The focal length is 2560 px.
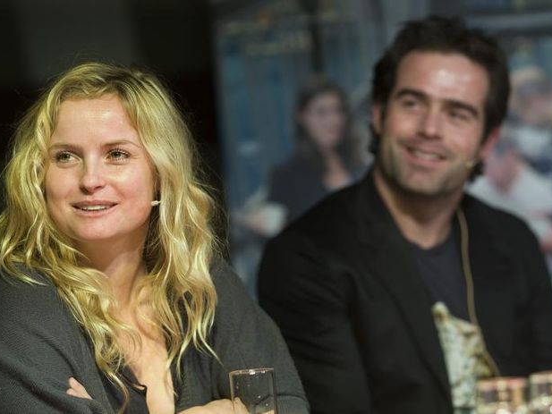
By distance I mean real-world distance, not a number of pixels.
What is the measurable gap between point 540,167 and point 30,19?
12.9 ft

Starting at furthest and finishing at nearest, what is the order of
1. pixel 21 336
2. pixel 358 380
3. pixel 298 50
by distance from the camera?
1. pixel 298 50
2. pixel 358 380
3. pixel 21 336

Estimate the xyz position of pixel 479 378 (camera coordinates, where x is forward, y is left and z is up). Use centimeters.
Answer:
(748, -59, -50)

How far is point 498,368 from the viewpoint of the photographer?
25.1 feet

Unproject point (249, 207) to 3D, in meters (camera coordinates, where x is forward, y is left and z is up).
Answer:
(10.78, 0.11, 0.00)

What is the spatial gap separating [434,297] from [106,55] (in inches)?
229

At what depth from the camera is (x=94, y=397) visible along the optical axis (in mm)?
5521

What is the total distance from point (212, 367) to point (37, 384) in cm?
82

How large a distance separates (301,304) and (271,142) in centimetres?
337

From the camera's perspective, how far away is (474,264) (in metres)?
7.93

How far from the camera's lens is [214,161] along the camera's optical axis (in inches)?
535

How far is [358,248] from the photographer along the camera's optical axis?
750 centimetres

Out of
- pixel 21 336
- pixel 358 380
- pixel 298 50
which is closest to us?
pixel 21 336

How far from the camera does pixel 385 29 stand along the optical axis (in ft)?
33.9

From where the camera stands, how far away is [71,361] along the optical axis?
216 inches

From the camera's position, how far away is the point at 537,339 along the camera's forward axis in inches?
319

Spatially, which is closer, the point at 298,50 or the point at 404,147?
the point at 404,147

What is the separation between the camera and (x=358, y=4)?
1041 cm

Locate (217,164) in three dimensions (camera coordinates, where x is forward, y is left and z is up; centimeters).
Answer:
(1361, 31, 22)

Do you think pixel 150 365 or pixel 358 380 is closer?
pixel 150 365

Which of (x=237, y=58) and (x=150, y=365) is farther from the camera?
(x=237, y=58)

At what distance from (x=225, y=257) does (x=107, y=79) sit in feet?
3.28

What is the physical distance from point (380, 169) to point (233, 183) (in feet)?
9.92
